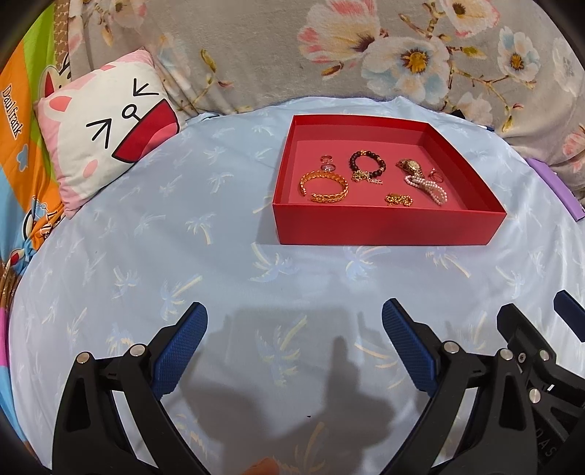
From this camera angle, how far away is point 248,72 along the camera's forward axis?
419mm

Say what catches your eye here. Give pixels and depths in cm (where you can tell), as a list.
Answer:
- cat-face pillow (106,128)
- grey floral blanket (329,51): 36.0 cm
- dark bead bracelet (368,165)
- small gold chain (399,199)
- gold chain bangle (324,186)
- pink pearl strand (428,187)

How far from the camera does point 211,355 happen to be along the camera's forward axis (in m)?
0.143

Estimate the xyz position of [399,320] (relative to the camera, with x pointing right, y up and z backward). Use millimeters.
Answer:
(49, -38, -90)

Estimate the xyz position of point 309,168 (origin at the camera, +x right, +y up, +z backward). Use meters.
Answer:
(0.023, 0.094, -0.301)

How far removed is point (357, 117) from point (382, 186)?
147mm

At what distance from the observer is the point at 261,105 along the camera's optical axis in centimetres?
49.7

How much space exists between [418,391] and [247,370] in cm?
12.2

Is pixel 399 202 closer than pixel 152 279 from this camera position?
No

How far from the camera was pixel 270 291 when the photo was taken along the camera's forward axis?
180 mm

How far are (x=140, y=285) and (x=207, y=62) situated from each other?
0.510 m

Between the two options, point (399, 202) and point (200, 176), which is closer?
point (399, 202)

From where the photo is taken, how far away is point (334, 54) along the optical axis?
364 mm

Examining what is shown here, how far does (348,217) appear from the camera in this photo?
0.179 metres

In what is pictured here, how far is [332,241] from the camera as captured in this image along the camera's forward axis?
0.665ft

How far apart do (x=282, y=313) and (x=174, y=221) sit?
0.180 metres

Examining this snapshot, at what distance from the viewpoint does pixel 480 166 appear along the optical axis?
0.289 m

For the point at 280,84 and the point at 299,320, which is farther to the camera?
the point at 280,84
